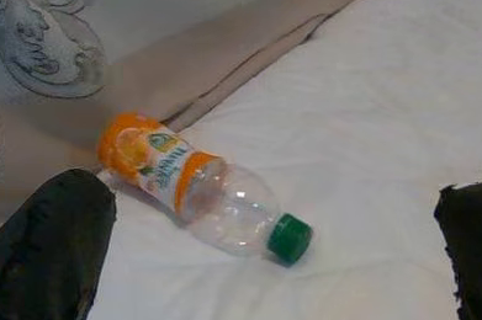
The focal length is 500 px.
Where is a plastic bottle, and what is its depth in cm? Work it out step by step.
Location: (223, 203)
Endpoints: (186, 225), (222, 159)
Size in the image = sqrt((222 - 186)^2 + (225 - 159)^2) = 75 px
Physical size ≈ 5.6 cm
Depth = focal length * physical size / size in the image = 500 * 5.6 / 75 = 37.3 cm
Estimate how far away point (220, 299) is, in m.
0.32
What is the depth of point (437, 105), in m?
0.54
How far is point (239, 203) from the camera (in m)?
0.36
